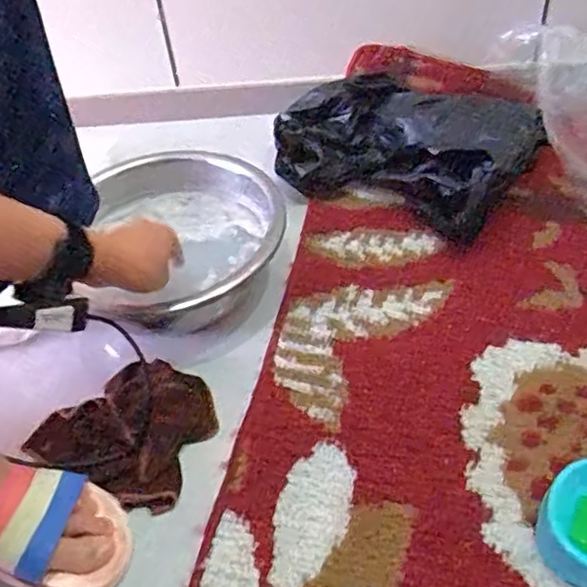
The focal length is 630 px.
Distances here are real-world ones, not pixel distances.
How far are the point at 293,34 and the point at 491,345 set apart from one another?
901 mm

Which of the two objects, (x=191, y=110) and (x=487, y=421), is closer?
(x=487, y=421)

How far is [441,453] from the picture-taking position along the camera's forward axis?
0.61 meters

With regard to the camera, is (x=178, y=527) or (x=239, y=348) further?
(x=239, y=348)

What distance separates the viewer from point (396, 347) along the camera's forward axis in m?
0.70

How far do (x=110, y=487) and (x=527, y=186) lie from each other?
2.142 ft

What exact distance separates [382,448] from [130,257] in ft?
0.99

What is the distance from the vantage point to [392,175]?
856mm

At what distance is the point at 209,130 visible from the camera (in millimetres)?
1041

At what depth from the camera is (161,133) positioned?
3.448 ft

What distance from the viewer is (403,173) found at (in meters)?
0.84

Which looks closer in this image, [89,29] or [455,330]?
[455,330]

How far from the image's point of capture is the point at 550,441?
0.61m

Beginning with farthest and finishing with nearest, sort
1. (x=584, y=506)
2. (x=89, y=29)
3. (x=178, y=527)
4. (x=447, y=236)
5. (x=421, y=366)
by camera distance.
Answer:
(x=89, y=29)
(x=447, y=236)
(x=421, y=366)
(x=178, y=527)
(x=584, y=506)

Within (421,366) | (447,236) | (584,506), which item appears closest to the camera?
(584,506)

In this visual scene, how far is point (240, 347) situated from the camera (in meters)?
0.72

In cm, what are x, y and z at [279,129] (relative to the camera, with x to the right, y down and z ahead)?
(-2.1, -25.0, 93.1)

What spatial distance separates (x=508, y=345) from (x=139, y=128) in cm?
70.5

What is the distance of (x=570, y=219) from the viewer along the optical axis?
32.16 inches

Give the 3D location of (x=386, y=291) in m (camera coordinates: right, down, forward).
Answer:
(0.113, -0.004, 0.759)

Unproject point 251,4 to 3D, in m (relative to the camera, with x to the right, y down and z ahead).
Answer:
(-0.089, -0.620, 1.295)

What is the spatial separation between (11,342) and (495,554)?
572 millimetres

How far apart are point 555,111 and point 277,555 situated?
0.74m
